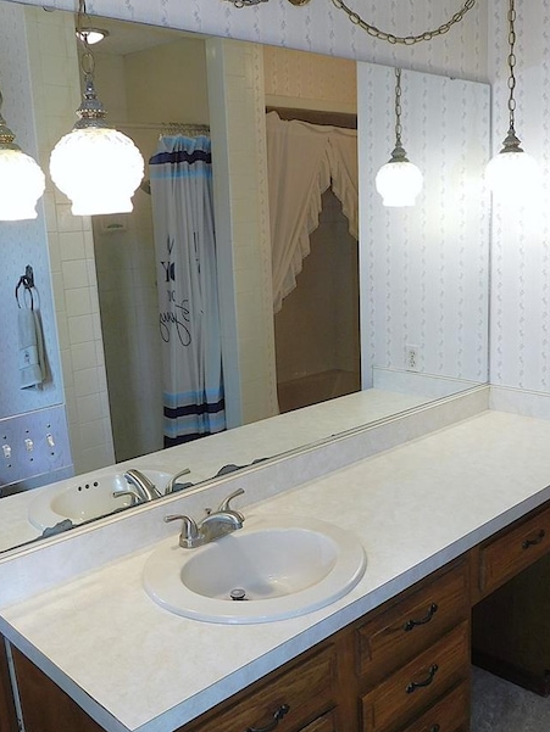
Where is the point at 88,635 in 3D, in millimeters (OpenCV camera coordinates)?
(-344, 500, 1369)

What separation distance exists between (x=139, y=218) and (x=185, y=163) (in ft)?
0.68

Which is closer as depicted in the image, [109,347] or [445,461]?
[109,347]

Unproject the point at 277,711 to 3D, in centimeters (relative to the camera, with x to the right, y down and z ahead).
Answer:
(1, 63, 132)

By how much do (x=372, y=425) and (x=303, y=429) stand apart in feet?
0.90

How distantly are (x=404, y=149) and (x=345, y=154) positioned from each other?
285mm

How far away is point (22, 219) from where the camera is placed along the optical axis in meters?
1.49

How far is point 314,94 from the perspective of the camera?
202 cm

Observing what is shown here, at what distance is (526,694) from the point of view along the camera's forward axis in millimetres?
2298

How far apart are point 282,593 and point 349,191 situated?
119 cm

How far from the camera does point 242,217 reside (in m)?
1.91

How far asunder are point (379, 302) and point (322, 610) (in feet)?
4.06

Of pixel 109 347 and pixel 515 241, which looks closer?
pixel 109 347

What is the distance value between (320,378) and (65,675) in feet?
3.72

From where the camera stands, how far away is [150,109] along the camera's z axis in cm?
168

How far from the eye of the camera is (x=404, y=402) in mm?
2411

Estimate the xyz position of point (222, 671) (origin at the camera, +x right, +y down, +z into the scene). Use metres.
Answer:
(-0.09, 0.52, 1.23)

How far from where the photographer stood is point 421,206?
243 cm

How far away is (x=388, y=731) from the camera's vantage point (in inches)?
62.0

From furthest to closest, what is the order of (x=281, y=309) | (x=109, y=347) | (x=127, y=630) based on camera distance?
(x=281, y=309), (x=109, y=347), (x=127, y=630)

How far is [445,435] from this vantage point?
2.43m

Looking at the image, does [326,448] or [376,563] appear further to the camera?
[326,448]

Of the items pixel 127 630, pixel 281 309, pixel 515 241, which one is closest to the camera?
pixel 127 630
